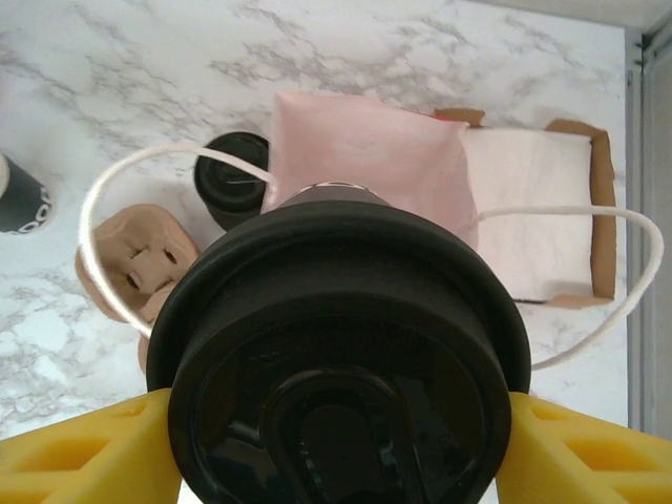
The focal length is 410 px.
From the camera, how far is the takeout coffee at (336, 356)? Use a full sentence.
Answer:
From the lens, the takeout coffee at (336, 356) is about 7.4cm away.
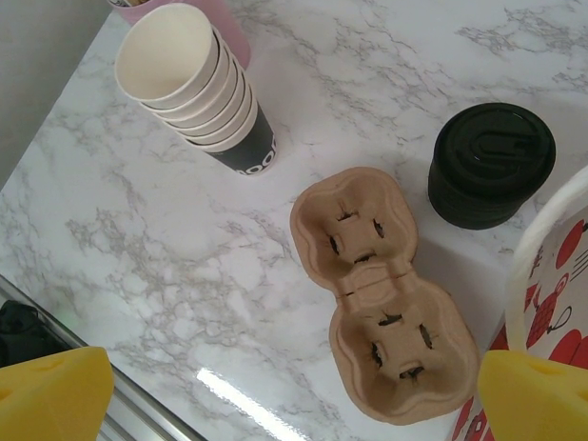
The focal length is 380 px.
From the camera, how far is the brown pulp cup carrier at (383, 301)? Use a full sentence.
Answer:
From the lens, the brown pulp cup carrier at (383, 301) is about 30.9cm away.
